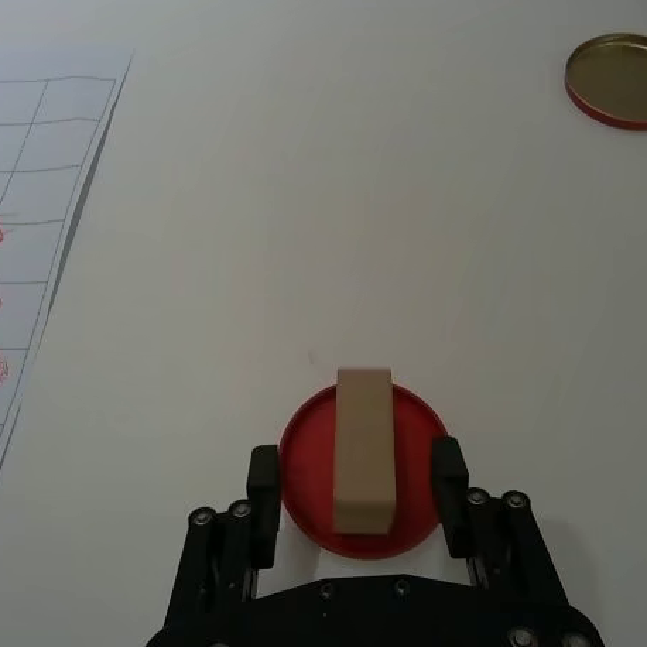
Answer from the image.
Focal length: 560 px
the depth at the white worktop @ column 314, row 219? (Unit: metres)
Around 0.248 m.
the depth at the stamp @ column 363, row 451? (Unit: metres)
Around 0.164 m.
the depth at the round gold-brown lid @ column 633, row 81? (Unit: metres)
Around 0.266 m.
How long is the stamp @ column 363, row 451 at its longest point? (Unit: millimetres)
51 mm end to end.
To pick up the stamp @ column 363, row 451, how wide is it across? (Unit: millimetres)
Best guess: 18 mm.
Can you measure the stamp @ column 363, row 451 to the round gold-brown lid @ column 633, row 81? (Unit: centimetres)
Around 22.9 cm.
